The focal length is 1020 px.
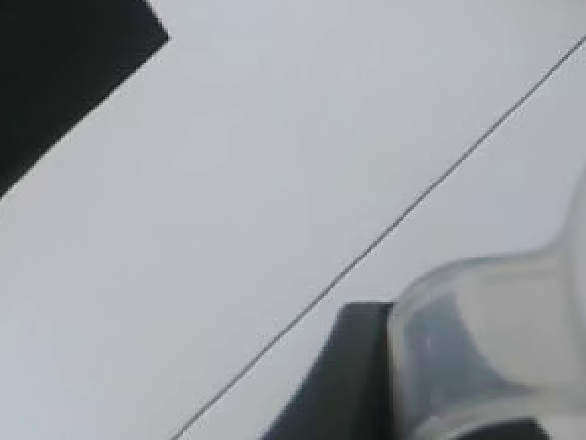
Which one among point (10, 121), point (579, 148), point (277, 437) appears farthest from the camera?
point (579, 148)

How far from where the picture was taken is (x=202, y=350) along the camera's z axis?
53.5cm

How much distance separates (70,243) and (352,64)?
0.601 ft

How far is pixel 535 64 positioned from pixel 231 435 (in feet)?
0.789

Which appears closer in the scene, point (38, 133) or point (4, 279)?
point (38, 133)

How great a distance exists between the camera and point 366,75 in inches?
21.41

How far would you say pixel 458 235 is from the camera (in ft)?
1.631

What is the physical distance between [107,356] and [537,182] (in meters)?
0.242

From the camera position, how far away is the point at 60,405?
1.852 feet

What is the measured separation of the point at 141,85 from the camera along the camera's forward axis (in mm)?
590

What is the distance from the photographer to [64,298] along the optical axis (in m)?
0.576

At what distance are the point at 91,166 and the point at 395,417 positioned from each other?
0.502 metres

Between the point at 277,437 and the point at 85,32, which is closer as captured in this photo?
the point at 277,437

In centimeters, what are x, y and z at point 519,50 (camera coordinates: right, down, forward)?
(11.8, -8.8, 51.9)

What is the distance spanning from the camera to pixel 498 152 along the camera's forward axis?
505mm

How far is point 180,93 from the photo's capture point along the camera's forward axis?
0.580 metres

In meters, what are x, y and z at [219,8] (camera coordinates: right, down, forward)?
(-0.041, -0.121, 0.585)

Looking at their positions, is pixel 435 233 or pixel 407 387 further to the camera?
pixel 435 233

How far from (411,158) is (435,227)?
4.1 centimetres

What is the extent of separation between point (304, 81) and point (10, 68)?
40.9 cm

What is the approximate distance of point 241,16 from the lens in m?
0.579

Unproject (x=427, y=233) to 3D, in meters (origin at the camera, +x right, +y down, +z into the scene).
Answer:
(0.066, 0.007, 0.503)

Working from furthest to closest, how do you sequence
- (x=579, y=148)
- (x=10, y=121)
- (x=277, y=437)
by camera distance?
(x=579, y=148) > (x=10, y=121) > (x=277, y=437)
